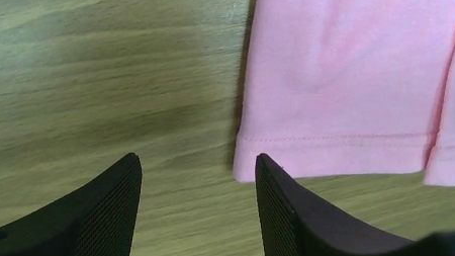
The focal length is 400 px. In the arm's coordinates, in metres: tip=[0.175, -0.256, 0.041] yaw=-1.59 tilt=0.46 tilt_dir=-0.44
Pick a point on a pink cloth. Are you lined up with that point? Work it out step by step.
Pink cloth: pixel (389, 59)
Spot straight below the gripper: (185, 119)
Offset right in the image: about 0.097 m
Offset up in the image: about 0.021 m
Image right, in the arm's axes = (cos(yaw), sin(yaw)) = (cos(-1.59), sin(-1.59)) = (-0.019, -1.000)
Image up, in the arm's axes = (-sin(yaw), cos(yaw)) = (1.000, -0.019)
Move = offset right * image right + offset up * image up = 0.097 * (-0.019, -1.000) + 0.021 * (1.000, -0.019) = (0.019, -0.097) m
New position = tip + move = (0.175, -0.256) + (0.019, -0.097) = (0.194, -0.353) m
Distance to move = sqrt(0.019^2 + (-0.097)^2) = 0.099 m
Lined up (within 0.02 m)? 0.099 >= 0.02, so no
